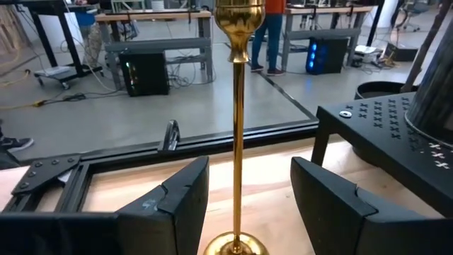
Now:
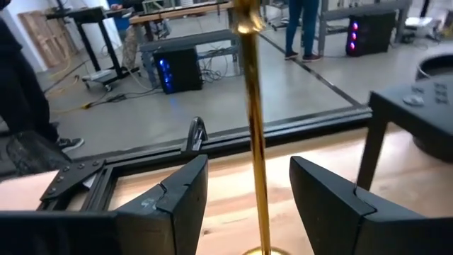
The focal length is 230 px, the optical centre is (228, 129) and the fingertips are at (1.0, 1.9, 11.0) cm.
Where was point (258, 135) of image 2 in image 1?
[239, 138]
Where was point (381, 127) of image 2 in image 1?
[325, 134]
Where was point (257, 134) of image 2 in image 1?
[239, 136]
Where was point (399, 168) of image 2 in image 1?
[341, 169]
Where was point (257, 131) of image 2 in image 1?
[239, 134]
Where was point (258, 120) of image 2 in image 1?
[241, 125]
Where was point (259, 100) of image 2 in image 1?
[243, 108]
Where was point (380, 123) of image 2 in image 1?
[324, 131]
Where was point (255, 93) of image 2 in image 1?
[240, 103]
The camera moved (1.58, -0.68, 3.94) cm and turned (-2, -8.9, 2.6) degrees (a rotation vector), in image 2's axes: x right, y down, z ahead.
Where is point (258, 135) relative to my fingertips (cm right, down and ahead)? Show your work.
Match in image 1: (239, 138)
Lens distortion: small
Corrected for the turn = (239, 138) rotated by (2, 8.9, -2.6) degrees = (276, 129)
Shift in x = 276 - 258 = 18 px
Pixels from centre = 276 - 228 = 48 px
Depth = (focal length · move right - pixels from centre · move ahead) / shift = (230 · 1.58 - 48 · 3.94) / 18 = (363.4 - 189.12) / 18 = 174.28 / 18 = 9.7 cm
Right of the camera = (x - centre x) · depth / focal length = (258 - 228) · 9.7 / 230 = 1.3 cm
Down from the camera = (y - centre y) · depth / focal length = (135 - 129) · 9.7 / 230 = 0.3 cm
Offset = (right, down, depth) - fingertips = (1.3, 0.3, 9.7) - (1.0, 1.9, 11.0) = (0.3, -1.6, -1.3) cm
Between the fingers? no
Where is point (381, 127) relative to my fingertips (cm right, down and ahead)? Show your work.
Match in image 1: (325, 134)
Lens distortion: small, but the parallax is too slight for a reliable depth
Depth by eye ≈ 16.4 cm
Right of the camera ≈ 11.1 cm
Down from the camera ≈ -0.2 cm
Offset = (right, down, depth) - fingertips = (11.1, -0.2, 16.4) - (1.0, 1.9, 11.0) = (10.1, -2.1, 5.4) cm
Between the fingers? no
